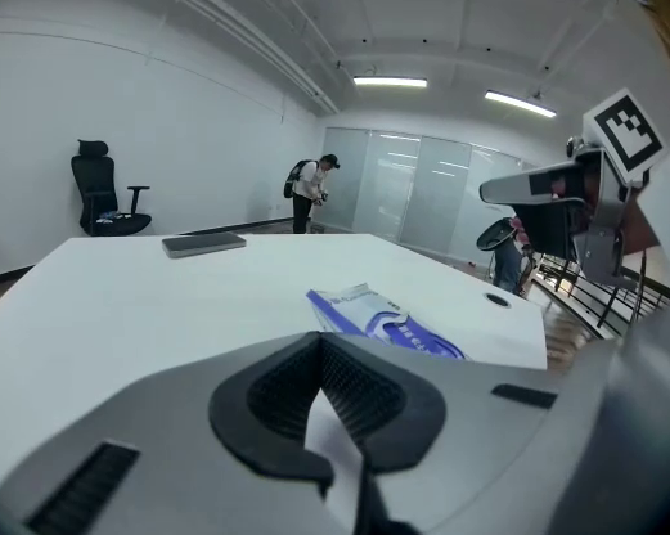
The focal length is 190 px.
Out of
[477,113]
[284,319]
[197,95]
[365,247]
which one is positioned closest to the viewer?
[284,319]

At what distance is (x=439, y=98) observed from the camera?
9.551ft

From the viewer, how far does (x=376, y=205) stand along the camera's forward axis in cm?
415.9

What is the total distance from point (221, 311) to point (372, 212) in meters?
4.358

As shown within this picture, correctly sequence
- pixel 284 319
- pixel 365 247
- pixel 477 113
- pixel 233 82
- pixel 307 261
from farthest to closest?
pixel 477 113, pixel 233 82, pixel 365 247, pixel 307 261, pixel 284 319

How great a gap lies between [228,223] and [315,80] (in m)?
3.352

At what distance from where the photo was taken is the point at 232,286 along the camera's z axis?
0.243m

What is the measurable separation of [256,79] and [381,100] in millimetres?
2726

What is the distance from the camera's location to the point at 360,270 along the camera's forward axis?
0.396m

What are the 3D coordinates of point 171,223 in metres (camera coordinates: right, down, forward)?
(-1.984, -0.492, 1.858)

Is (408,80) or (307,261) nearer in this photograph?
(307,261)

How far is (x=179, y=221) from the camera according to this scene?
195.1 centimetres

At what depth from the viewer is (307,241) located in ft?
1.678

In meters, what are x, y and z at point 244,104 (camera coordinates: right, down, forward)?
(-1.287, -2.348, 2.052)

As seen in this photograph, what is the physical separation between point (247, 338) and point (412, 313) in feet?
0.723

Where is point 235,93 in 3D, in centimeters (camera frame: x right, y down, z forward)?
(-134.5, -238.8, 183.5)

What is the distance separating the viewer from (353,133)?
12.397 feet

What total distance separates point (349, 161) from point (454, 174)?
230.4 cm

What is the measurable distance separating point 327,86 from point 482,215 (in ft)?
14.308

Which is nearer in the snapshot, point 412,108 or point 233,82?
point 233,82

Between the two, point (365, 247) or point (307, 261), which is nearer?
point (307, 261)

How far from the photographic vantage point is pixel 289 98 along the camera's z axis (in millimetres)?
2773

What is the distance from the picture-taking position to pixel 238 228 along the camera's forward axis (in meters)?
2.946
